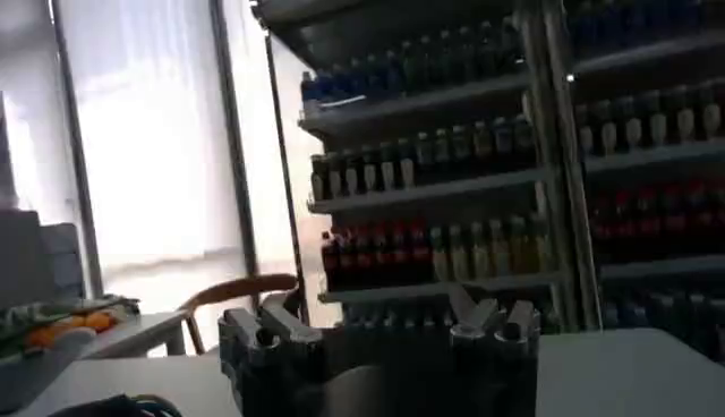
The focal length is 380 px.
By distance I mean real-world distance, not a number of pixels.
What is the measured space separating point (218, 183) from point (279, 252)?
0.581 meters

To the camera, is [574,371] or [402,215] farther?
[402,215]

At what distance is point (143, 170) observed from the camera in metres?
2.438

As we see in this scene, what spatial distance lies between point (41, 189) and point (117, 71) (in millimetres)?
1037

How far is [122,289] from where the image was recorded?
2525 mm

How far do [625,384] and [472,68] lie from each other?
1.200 meters

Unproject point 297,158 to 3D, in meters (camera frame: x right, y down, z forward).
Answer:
(-0.274, -0.228, 1.488)

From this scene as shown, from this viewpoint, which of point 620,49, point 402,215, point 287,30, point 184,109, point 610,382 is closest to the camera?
point 610,382

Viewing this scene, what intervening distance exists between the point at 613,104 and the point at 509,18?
48.3 cm

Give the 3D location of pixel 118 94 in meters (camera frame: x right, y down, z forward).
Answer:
(-1.642, -0.799, 2.456)

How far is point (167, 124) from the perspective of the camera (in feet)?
7.800

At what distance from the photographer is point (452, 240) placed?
1.377m

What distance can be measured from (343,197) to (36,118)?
2.592 m

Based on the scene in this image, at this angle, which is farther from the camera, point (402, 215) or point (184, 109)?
point (184, 109)

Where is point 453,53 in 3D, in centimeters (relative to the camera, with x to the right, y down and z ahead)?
(32.6, -60.5, 140.0)

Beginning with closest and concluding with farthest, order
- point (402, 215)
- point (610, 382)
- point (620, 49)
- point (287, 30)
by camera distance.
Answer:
point (610, 382)
point (620, 49)
point (287, 30)
point (402, 215)

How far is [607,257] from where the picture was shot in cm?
125.7

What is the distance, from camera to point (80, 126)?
2543 millimetres

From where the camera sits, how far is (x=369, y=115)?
4.756ft

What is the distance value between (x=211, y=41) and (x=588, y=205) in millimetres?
2236

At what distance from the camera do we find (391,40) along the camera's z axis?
1.577 meters

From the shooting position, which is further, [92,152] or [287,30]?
[92,152]

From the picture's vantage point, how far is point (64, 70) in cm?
255.1
